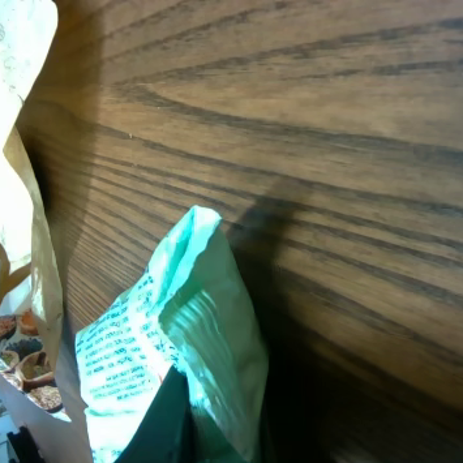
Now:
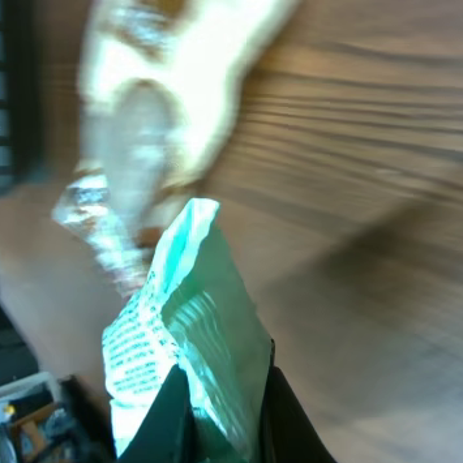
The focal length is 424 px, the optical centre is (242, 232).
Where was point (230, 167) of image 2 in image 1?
[80, 241]
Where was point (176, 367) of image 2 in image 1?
on the gripper
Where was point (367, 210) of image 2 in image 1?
hidden
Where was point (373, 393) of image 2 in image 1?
out of view
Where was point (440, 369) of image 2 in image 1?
out of view
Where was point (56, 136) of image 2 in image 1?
out of view
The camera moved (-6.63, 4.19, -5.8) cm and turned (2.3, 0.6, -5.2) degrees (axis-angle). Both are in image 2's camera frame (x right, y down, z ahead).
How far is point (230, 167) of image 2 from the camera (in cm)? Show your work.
Match in image 1: (80, 241)
Lens distortion: small
With the camera's turn undone = (80, 241) rotated by (-2.3, -0.6, 5.2) degrees = (74, 243)
Parallax in x = 74 − 230 = -156 px
Pixels from centre = 74 − 242 = -168 px
Depth = (focal length × move right − pixels from centre × move ahead) ÷ parallax = (424 × (-6.63) − (-168) × (-5.8)) ÷ (-156) = (-2811.12 − 974.4) ÷ (-156) = -3785.52 ÷ (-156) = 24.3 cm
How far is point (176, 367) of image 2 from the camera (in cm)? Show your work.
Match in image 1: it moves with the camera, so can't triangulate
Depth ≈ 8.7 cm
